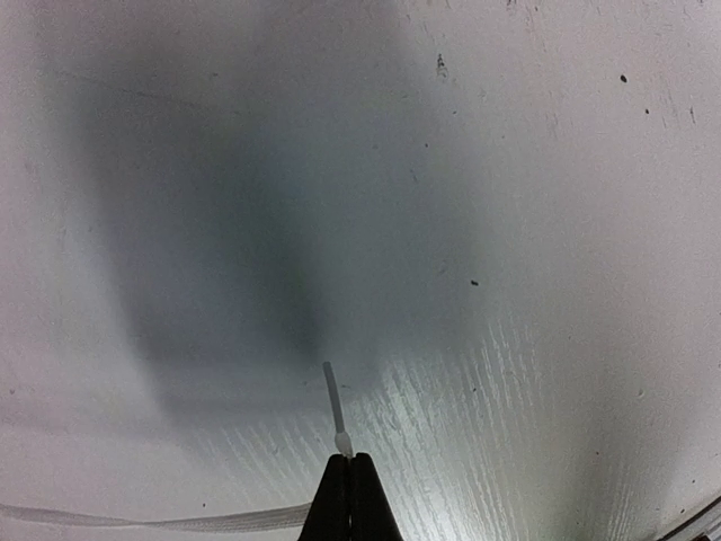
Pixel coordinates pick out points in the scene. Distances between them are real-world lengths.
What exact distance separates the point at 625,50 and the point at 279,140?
0.11 metres

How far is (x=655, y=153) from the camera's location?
0.313 ft

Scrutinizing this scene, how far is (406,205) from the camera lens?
98 mm

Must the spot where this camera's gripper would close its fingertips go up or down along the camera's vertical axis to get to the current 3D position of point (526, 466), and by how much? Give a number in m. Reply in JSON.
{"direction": "down", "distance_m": 0.021}

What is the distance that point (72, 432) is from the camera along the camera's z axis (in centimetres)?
11.4

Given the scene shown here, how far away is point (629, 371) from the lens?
114 mm

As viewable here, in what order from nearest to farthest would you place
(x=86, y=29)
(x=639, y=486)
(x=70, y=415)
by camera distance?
(x=86, y=29) → (x=70, y=415) → (x=639, y=486)

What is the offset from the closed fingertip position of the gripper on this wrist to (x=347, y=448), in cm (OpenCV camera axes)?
(-0.4, 0.6, 2.2)

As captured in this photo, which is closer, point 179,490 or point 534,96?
point 534,96

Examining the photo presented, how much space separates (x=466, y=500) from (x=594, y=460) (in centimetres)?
5.6

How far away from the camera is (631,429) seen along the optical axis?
122mm

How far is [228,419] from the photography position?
113mm

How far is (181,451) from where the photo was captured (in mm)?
116

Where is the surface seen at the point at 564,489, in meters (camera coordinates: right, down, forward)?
(0.089, 0.091, 0.128)

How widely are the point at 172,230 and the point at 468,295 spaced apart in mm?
83

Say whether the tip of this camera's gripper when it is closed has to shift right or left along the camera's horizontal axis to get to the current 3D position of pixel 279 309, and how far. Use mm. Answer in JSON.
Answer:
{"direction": "left", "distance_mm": 22}

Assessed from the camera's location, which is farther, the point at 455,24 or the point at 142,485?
the point at 142,485

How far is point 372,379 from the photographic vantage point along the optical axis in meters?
0.11

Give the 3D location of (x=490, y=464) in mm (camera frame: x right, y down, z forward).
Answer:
(49, 69, 121)

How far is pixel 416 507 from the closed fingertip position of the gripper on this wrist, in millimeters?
29

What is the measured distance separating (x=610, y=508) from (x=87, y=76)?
27.1 cm

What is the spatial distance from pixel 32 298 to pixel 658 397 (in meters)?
0.24

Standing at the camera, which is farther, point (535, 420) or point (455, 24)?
point (535, 420)

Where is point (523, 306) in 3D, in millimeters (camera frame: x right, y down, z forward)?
(50, 10, 106)

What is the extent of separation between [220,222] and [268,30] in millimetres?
52

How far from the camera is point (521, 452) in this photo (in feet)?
0.40

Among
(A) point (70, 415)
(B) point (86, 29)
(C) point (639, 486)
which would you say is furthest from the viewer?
(C) point (639, 486)
